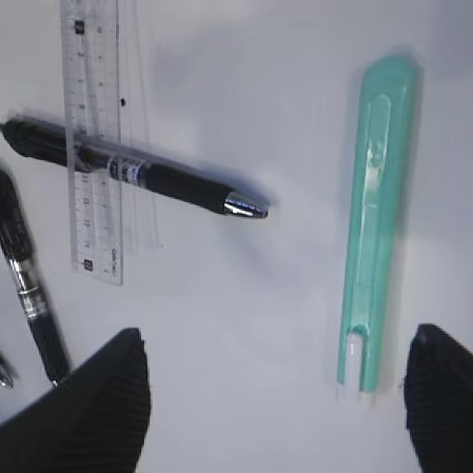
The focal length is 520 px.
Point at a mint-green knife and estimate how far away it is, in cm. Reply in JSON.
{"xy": [377, 217], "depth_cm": 17.3}
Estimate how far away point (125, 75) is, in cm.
21.3
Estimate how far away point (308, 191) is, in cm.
19.2
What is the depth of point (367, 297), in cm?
18.5
